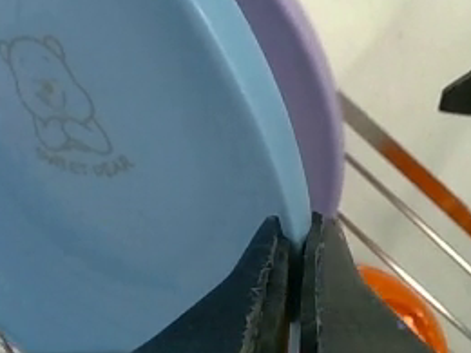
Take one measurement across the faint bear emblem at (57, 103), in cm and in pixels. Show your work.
Real span ≈ 3.1 cm
Edge pixels: (26, 36), (79, 151)
Span in the image = sqrt((79 - 26)^2 + (151 - 36)^2) = 127 px
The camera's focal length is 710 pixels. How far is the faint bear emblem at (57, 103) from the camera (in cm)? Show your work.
Depth = focal length * real span / span in the image = 710 * 3.1 / 127 = 17.3 cm
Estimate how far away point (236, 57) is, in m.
0.12
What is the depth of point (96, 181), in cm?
18.4
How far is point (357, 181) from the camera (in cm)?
45.7
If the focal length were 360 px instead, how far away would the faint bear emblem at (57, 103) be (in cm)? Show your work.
Depth = focal length * real span / span in the image = 360 * 3.1 / 127 = 8.8 cm
